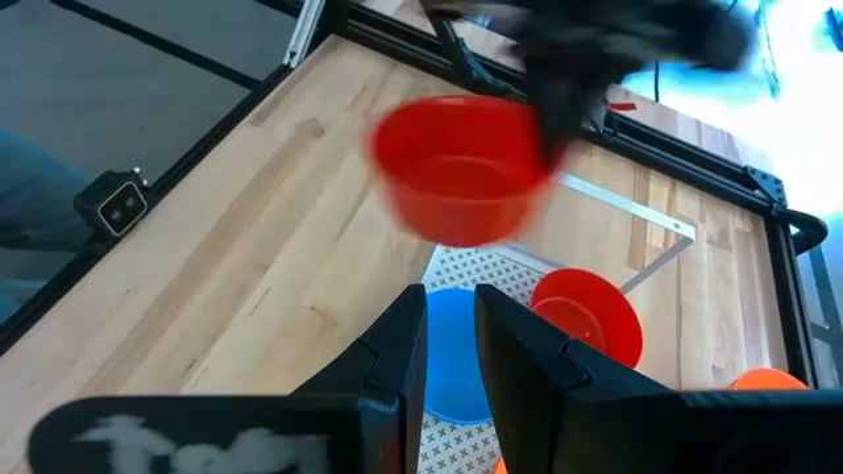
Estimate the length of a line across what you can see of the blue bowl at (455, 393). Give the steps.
Real span ≈ 11.6 cm
Opposite edges: (458, 290), (458, 423)
Span in the image = 423 - 290 = 133 px
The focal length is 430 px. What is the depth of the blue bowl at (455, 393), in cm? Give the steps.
Depth = focal length · real span / span in the image = 430 · 11.6 / 133 = 37.5 cm
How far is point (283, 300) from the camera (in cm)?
41.9
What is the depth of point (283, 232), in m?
0.46
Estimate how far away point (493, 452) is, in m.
0.38
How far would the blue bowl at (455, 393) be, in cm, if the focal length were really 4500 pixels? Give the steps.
Depth = focal length · real span / span in the image = 4500 · 11.6 / 133 = 392.5 cm
